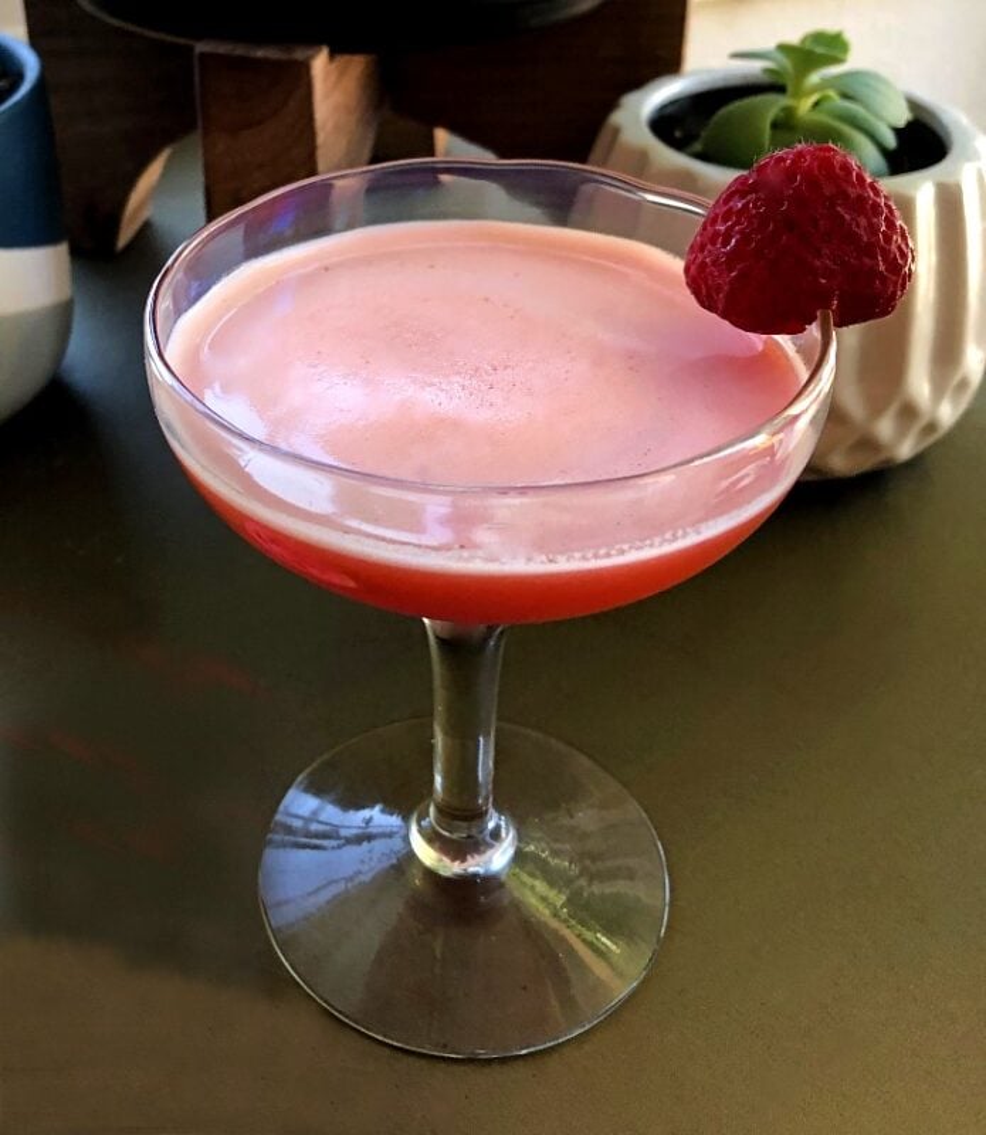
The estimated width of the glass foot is 0.07 metres.
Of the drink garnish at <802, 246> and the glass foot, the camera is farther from the glass foot.
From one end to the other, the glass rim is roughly 0.09 metres.
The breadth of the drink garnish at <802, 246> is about 0.02 metres.
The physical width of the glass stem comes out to 0.01 metres.
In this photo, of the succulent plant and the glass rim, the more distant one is the succulent plant.
